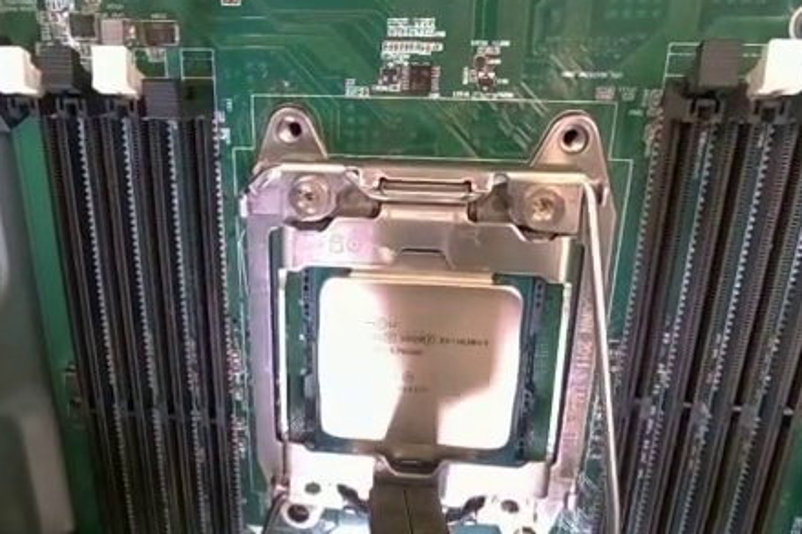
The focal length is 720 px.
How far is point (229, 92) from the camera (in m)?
0.149
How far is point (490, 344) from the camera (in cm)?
15.2
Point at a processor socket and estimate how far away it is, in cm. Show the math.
Position in the image: (419, 355)
Opposite edges: (317, 354), (520, 365)
Size in pixels = sqrt((520 - 317)^2 + (365 - 354)^2) = 203 px
Actual size ≈ 4.4 cm
Depth = focal length * actual size / size in pixels = 720 * 4.4 / 203 = 15.6 cm
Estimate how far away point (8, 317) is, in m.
0.167
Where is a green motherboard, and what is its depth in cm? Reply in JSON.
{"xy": [435, 13], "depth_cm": 13.7}
